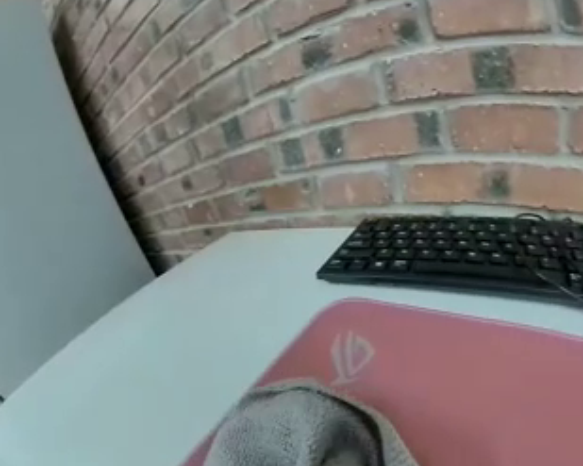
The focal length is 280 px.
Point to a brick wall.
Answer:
(561, 66)

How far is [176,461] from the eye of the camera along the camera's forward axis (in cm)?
12.2

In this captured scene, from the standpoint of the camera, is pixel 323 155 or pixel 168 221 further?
pixel 168 221

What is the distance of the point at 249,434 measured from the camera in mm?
99

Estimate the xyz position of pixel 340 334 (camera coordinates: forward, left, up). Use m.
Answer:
(0.189, -0.035, -0.070)

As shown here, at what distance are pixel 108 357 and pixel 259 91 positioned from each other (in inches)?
15.38

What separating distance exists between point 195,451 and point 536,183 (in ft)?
1.246

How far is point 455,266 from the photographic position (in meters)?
0.201

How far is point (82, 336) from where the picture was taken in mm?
345

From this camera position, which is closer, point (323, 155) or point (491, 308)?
point (491, 308)

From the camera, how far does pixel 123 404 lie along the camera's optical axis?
0.596 ft

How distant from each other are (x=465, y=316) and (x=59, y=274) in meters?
0.753

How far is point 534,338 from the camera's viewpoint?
132 millimetres

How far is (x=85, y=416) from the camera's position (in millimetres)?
181

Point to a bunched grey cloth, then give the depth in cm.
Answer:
(299, 429), 9.2 cm

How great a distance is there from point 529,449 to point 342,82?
1.251ft

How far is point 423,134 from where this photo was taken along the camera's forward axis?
0.310 metres

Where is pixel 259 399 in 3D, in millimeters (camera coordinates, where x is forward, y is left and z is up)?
(110, 15, -72)
